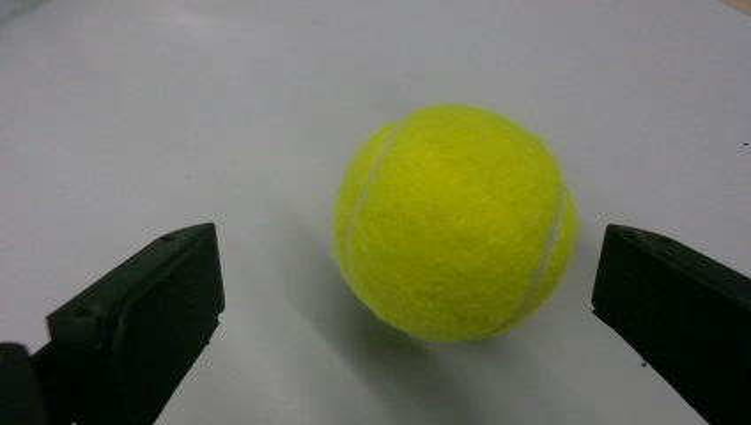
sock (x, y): No sock visible
